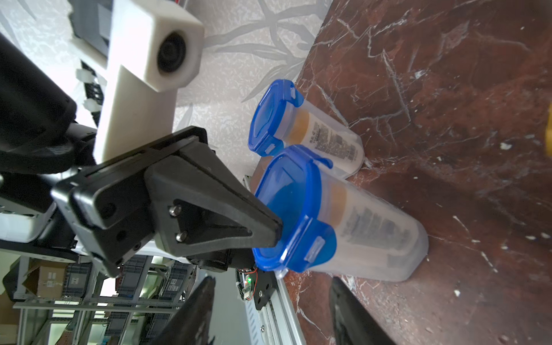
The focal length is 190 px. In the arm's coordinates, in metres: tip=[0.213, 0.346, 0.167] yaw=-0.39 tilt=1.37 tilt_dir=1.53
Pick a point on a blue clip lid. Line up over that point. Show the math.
Blue clip lid: at (282, 94)
Going straight down, the gripper lands at: (439, 312)
Offset right in the picture ≈ 0.005 m, ignoring height (the point only appears left of the landing spot because of the viewpoint)
Offset up in the picture ≈ 0.172 m
Picture right, in the arm's axes = (cos(yaw), sin(yaw)) = (cos(-0.39), sin(-0.39)) = (0.925, -0.380)
Picture up, in the arm's axes = (-sin(yaw), cos(yaw)) = (0.380, 0.925)
Move = offset right × picture right + offset up × picture up = 0.005 × (0.925, -0.380) + 0.172 × (0.380, 0.925) = (0.070, 0.157) m
New position = tip + move = (0.213, 0.346) + (0.070, 0.157) = (0.283, 0.503) m
Distance to move = √(0.070² + 0.157²) = 0.172 m
Lined up already (within 0.02 m)? 0.172 ≥ 0.02, so no
